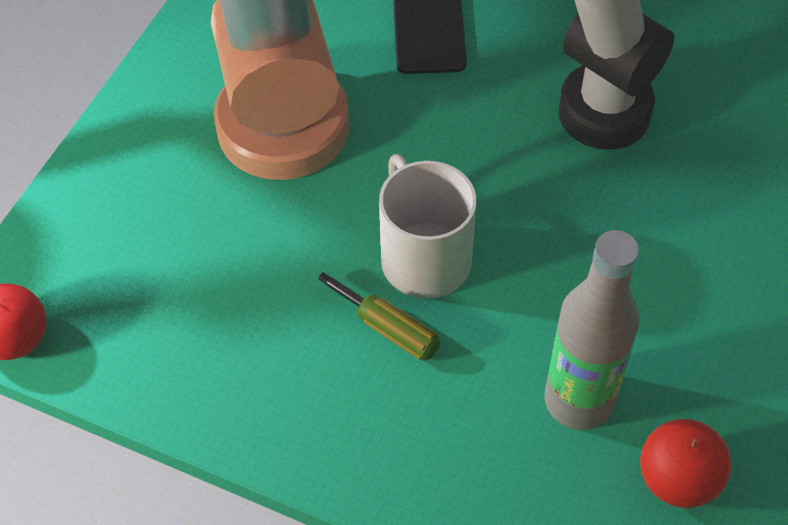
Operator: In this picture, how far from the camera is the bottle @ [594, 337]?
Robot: The bottle @ [594, 337] lies at roughly 94.4 cm from the camera.
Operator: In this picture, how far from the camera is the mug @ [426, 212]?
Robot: The mug @ [426, 212] lies at roughly 116.4 cm from the camera.
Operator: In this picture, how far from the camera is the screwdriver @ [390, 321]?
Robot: The screwdriver @ [390, 321] lies at roughly 109.6 cm from the camera.
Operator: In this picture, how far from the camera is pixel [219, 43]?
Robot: Pixel [219, 43] lies at roughly 114.5 cm from the camera.
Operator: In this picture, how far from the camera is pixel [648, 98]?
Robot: Pixel [648, 98] lies at roughly 121.8 cm from the camera.
